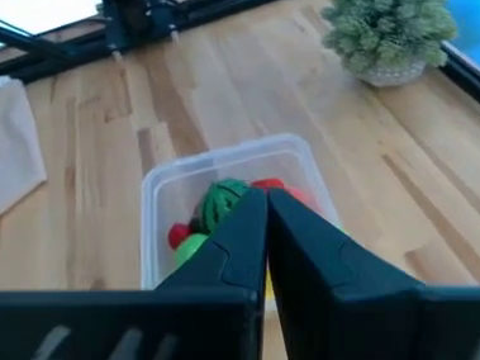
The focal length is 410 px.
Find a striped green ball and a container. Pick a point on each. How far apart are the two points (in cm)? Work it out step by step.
Striped green ball: pixel (227, 190), depth: about 39.1 cm
Container: pixel (275, 156), depth: about 42.1 cm
Gap in the image plane: about 5.8 cm
Depth gap = 42.1 - 39.1 = 3.0 cm
Total distance = sqrt(gap in the image plane^2 + depth gap^2) = sqrt(5.8^2 + 3.0^2) = 6.5 cm
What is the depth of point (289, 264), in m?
0.079
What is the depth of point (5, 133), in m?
0.618
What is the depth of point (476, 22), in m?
2.025
